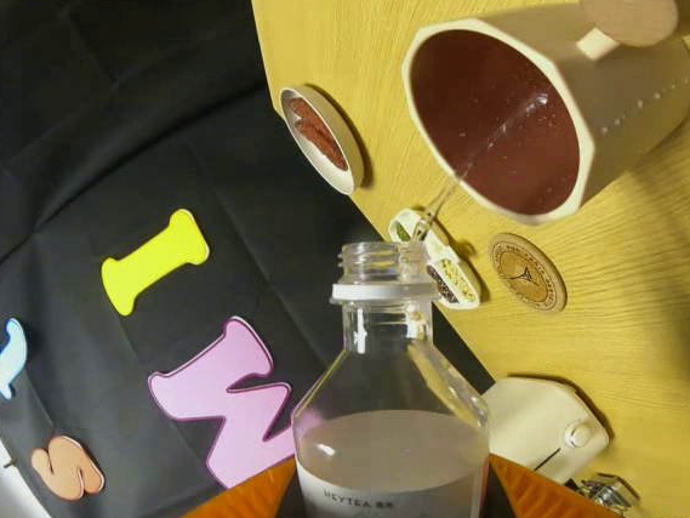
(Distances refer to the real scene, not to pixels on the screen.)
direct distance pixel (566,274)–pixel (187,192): 82.9 cm.
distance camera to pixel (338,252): 79.2 cm.
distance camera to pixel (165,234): 84.9 cm.
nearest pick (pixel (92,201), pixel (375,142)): Pixel (375,142).
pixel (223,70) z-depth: 90.1 cm.
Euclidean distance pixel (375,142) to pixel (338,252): 34.0 cm.
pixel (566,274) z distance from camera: 31.0 cm.
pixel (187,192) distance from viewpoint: 88.1 cm.
